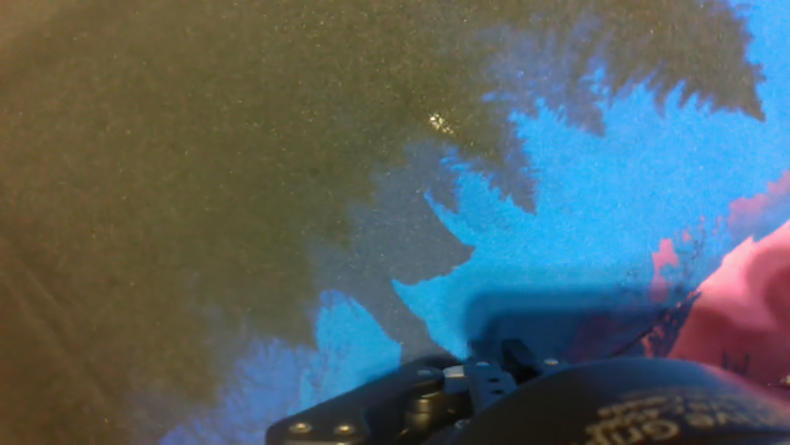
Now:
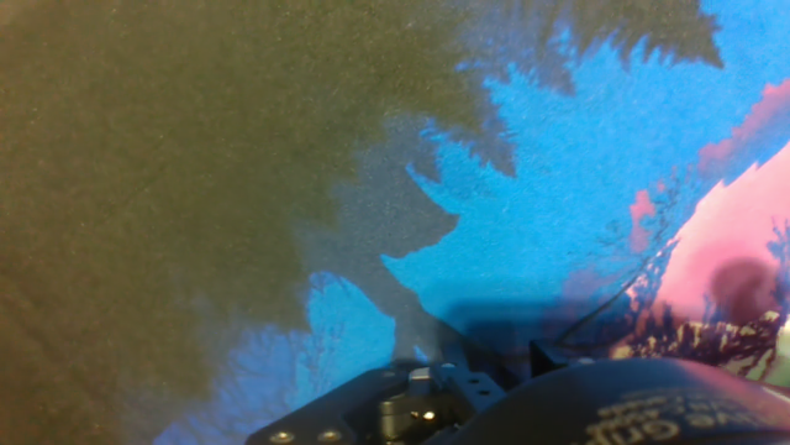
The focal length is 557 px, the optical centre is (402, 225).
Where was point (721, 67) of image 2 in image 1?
[762, 120]
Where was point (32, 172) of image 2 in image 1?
[60, 169]
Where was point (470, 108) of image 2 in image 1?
[495, 139]
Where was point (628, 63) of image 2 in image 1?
[663, 107]
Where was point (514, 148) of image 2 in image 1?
[536, 185]
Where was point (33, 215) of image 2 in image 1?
[58, 212]
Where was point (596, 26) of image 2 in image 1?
[634, 64]
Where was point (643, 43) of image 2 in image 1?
[681, 88]
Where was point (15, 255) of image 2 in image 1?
[39, 248]
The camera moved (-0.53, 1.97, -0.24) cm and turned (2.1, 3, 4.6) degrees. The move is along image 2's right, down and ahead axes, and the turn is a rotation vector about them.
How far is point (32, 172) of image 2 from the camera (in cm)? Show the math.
Match in image 1: (60, 169)
Lens distortion: small
With the camera's turn undone = (60, 169) rotated by (-2.1, -3, -4.6) degrees = (17, 218)
Disparity in y = 218 - 172 = 46 px
Pixels from centre = 218 - 225 = -7 px
Depth = (focal length × move down - pixels from centre × move ahead) / disparity = (557 × 1.97 - (-7) × (-0.24)) / 46 = (1097.29 - 1.68) / 46 = 1095.61 / 46 = 23.8 cm
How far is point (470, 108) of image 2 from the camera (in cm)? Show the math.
Match in image 1: (495, 139)
Lens distortion: small
With the camera's turn undone = (495, 139) rotated by (-2.1, -3, -4.6) degrees = (459, 154)
Disparity in y = 154 - 108 = 46 px
Pixels from centre = 154 - 225 = -71 px
Depth = (focal length × move down - pixels from centre × move ahead) / disparity = (557 × 1.97 - (-71) × (-0.24)) / 46 = (1097.29 - 17.04) / 46 = 1080.25 / 46 = 23.5 cm
